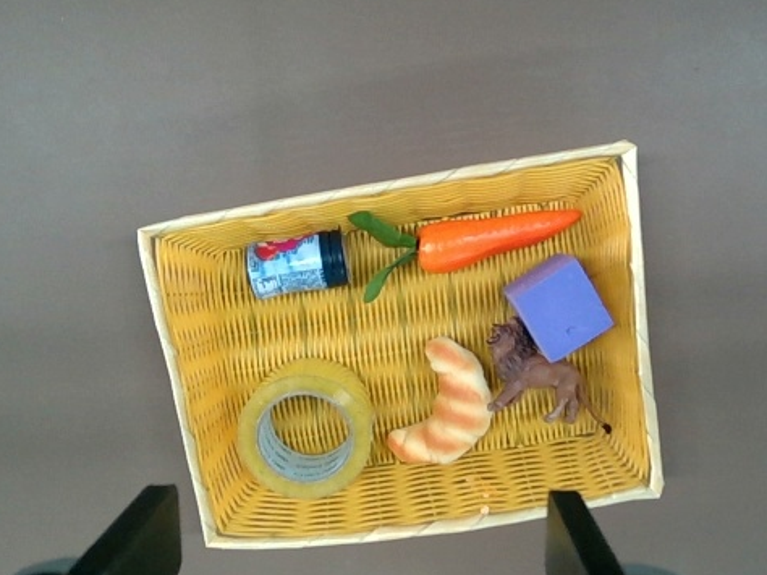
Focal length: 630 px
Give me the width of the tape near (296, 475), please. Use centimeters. ~11.1 centimeters
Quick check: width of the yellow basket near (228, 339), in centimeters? ~38.0 centimeters
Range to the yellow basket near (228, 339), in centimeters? ~56.0 centimeters
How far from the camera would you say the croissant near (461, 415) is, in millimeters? ~531 millimeters
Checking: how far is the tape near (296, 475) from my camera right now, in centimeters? ~53.4 centimeters
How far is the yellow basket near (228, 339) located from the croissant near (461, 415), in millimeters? ~217 millimeters
